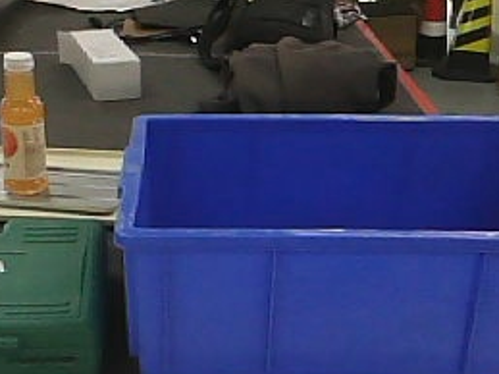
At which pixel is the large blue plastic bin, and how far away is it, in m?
(257, 249), 0.863 m
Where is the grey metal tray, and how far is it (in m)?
(70, 191), 1.375 m
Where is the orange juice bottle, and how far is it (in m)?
(24, 114), 1.326 m
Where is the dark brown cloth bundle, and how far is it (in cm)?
(282, 76), 157.2 cm
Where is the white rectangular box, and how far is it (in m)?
(110, 72), 1.765 m
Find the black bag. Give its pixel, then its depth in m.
(303, 8), 2.136 m
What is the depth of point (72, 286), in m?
0.984
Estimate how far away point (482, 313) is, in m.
0.900
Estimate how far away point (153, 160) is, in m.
1.174
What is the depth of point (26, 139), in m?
1.330
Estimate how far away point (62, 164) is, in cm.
147.1
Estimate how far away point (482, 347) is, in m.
0.921
